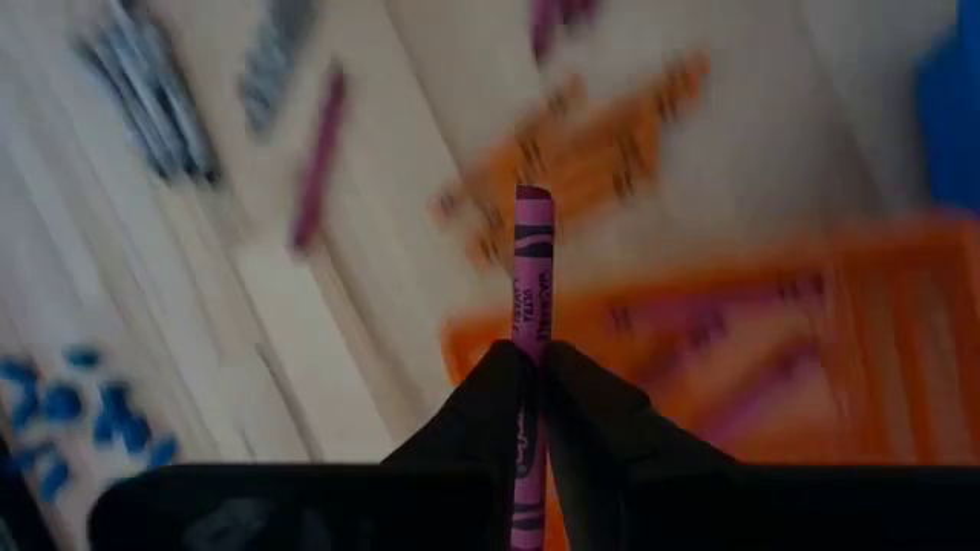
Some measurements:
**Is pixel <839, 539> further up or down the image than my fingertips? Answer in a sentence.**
In the image, pixel <839, 539> appears further down.

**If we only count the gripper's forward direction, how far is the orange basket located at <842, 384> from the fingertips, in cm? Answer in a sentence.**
The axial distance from the jaws to the orange basket located at <842, 384> is 6.6 cm.

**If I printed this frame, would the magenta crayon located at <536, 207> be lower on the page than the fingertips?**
No.

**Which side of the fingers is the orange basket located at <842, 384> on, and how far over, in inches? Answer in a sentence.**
For the fingers to line up with the orange basket located at <842, 384>, the hand should shift 4.8 in to the right.

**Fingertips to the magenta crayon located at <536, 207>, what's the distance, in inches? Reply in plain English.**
Straight-line range from the fingertips to the magenta crayon located at <536, 207>: 1.4 in.

